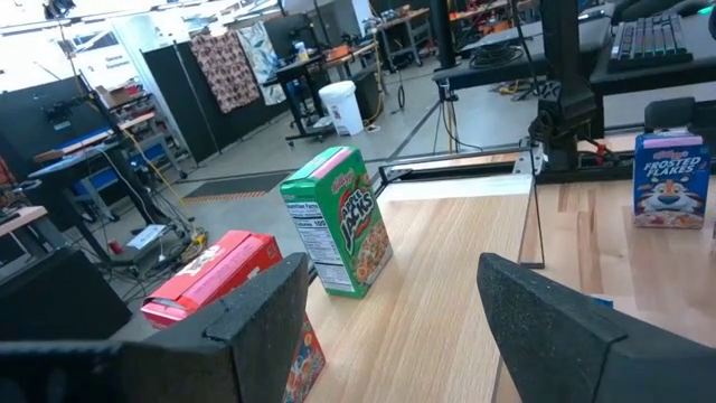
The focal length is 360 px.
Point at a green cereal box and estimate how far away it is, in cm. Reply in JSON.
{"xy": [327, 191], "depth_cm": 29.5}
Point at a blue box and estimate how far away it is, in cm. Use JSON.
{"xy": [672, 156], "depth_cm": 44.3}
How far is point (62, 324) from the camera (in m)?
2.03
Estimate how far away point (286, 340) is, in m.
0.09
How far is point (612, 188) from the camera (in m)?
0.59
